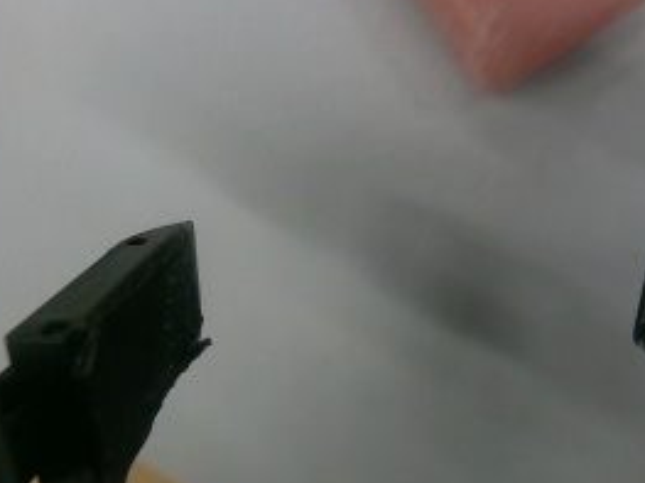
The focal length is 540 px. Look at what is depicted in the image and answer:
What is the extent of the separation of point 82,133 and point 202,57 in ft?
0.140

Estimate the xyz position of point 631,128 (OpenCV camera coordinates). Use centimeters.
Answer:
(8.1, -2.9, 13.2)

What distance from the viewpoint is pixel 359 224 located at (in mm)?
148

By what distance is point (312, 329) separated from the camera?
0.155 meters

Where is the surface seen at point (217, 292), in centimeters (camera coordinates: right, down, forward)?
(-3.0, 1.5, 15.9)

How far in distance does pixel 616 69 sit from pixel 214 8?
0.359ft

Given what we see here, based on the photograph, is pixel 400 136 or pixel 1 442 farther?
pixel 400 136

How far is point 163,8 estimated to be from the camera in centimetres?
15.2

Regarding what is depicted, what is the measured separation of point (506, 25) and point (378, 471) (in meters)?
0.125

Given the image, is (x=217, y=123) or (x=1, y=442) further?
(x=217, y=123)

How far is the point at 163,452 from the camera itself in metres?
0.169

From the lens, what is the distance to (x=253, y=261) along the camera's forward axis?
15.6 cm

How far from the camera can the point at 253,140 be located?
0.497 feet

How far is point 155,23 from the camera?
0.153 meters

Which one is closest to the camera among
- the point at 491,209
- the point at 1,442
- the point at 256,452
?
the point at 1,442

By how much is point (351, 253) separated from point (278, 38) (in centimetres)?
6.3

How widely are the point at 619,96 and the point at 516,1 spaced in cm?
4.6

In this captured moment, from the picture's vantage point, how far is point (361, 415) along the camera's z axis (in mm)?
155

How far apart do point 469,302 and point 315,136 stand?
2.48 inches

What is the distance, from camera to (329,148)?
0.148 m

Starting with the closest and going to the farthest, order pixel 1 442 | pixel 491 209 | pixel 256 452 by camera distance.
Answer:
pixel 1 442 < pixel 491 209 < pixel 256 452

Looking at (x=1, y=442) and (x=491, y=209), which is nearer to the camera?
(x=1, y=442)

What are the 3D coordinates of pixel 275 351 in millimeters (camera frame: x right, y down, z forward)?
(-13, 32, 158)
